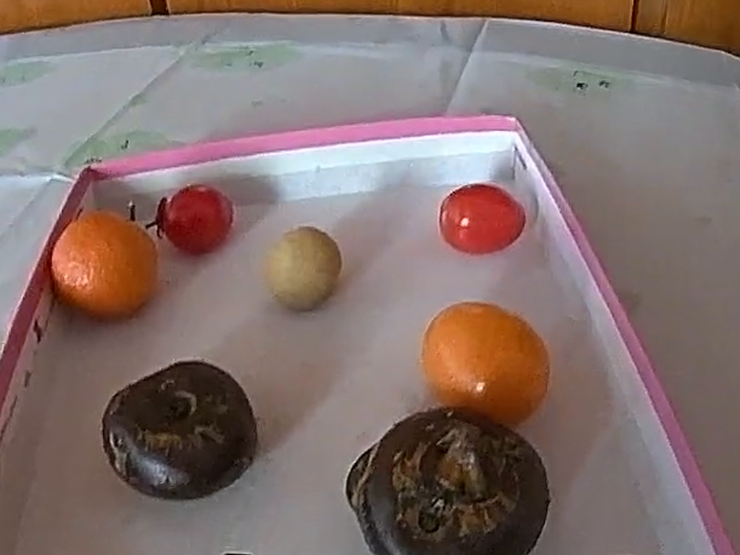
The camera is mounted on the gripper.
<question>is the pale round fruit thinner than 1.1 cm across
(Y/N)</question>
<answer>N</answer>
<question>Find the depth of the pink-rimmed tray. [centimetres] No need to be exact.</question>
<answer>The depth is 21 cm.</answer>
